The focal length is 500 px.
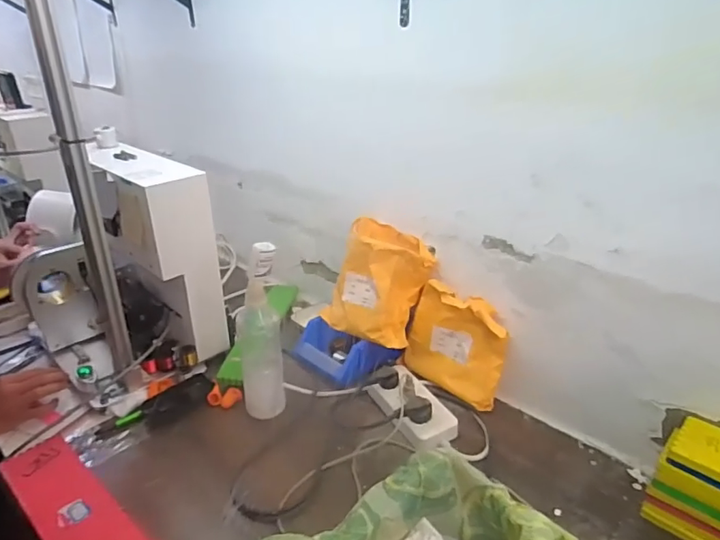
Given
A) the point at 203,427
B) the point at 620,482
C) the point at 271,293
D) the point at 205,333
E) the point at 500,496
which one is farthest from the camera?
the point at 271,293

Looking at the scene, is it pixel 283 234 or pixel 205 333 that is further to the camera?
pixel 283 234

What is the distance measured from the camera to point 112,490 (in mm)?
655

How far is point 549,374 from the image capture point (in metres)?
0.756

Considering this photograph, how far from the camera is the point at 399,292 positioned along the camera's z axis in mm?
832

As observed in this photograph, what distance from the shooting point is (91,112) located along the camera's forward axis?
60.81 inches

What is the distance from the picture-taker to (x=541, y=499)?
64.9 centimetres

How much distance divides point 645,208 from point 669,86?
0.135m

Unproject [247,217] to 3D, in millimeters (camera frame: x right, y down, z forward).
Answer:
(-267, -125, 1195)

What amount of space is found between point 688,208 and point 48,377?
89.2cm

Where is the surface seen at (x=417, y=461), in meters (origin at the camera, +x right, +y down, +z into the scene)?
(0.063, 0.211, 0.556)

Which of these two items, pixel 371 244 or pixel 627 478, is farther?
pixel 371 244

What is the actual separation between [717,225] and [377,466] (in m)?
0.501

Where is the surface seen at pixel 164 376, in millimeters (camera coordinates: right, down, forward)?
(-325, 178, 840)

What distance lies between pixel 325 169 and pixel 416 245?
1.088 feet

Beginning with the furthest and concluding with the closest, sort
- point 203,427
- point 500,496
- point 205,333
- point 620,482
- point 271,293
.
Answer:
point 271,293 → point 205,333 → point 203,427 → point 620,482 → point 500,496

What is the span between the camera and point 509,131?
69.5cm

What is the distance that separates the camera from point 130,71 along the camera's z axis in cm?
138.4

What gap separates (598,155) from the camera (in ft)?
2.005

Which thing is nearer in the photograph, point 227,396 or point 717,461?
point 717,461

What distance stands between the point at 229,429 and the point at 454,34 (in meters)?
0.655

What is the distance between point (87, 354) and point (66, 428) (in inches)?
6.70

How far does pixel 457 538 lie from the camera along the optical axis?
1.803 ft
